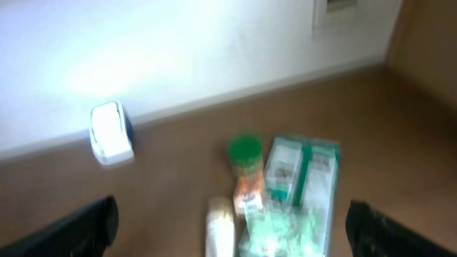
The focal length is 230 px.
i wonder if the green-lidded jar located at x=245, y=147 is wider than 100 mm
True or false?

False

